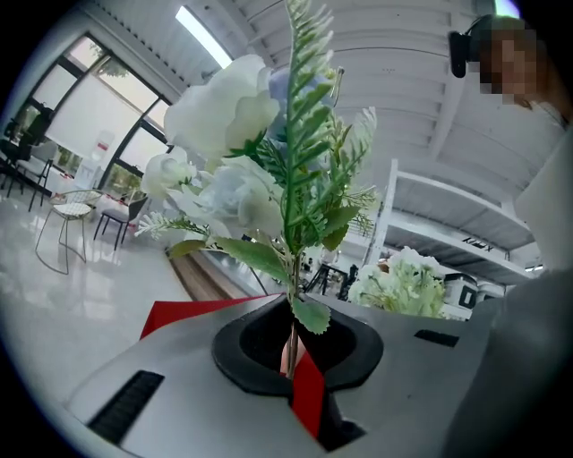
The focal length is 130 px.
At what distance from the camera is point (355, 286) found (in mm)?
222

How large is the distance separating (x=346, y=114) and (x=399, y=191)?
4.266ft

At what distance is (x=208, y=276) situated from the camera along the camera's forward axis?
1713mm

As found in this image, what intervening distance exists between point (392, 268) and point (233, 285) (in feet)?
6.507

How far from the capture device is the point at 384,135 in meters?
1.437

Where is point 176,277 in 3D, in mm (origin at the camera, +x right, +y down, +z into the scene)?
(-1535, 661, 1454)

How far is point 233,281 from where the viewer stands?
189.4 centimetres

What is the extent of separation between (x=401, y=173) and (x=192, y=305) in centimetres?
140.1

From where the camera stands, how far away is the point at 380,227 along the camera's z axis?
0.793m

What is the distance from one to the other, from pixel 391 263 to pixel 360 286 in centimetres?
6.9

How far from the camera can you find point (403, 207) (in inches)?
46.91

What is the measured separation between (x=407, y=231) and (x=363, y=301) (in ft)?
2.718

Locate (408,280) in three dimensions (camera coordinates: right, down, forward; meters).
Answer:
(0.201, 0.088, 0.179)

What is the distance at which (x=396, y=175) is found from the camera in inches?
33.22

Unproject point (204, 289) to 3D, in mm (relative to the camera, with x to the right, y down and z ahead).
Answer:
(-1053, 742, 1416)

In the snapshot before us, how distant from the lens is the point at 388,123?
1255 millimetres

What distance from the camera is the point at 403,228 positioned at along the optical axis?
0.731m

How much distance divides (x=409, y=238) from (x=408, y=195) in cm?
43.8
